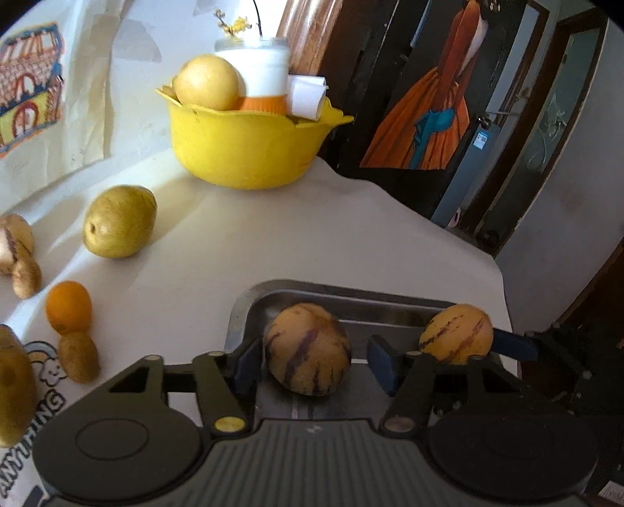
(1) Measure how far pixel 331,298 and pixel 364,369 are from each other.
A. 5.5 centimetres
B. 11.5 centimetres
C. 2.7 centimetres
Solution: A
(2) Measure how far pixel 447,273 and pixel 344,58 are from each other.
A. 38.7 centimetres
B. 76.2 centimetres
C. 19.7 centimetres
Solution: A
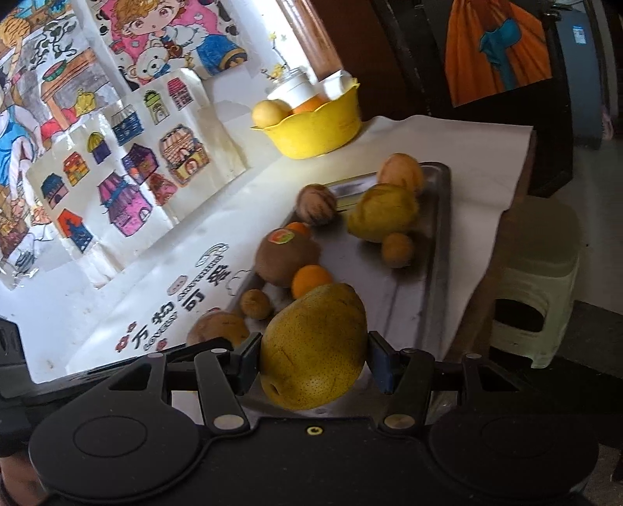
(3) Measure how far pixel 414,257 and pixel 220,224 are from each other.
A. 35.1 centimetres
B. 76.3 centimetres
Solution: A
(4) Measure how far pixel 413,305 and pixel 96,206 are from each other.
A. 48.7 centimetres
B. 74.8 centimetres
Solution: A
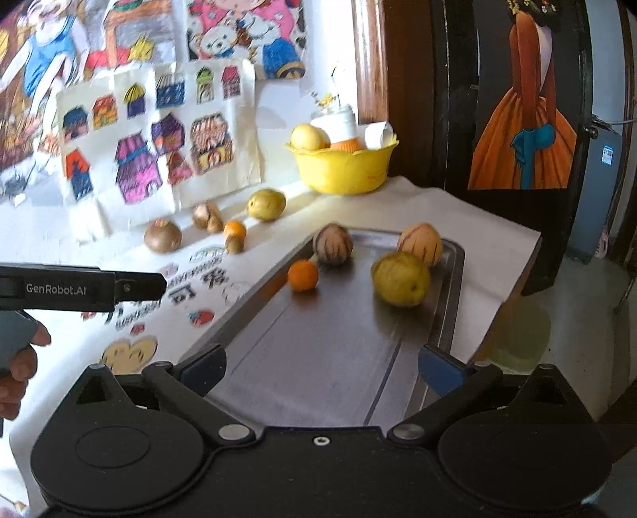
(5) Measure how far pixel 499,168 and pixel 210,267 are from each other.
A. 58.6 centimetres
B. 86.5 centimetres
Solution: B
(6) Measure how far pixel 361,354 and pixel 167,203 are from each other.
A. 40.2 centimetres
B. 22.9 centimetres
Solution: A
